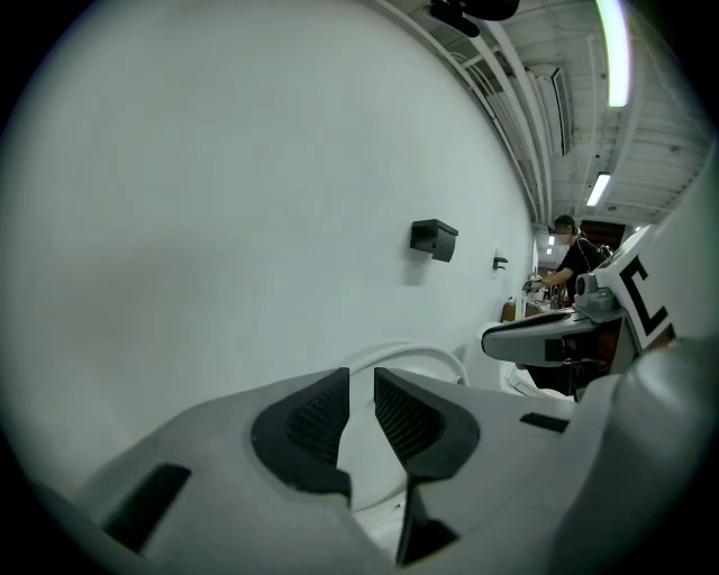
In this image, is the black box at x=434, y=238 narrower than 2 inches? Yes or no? No
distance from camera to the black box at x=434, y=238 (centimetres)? 53.5
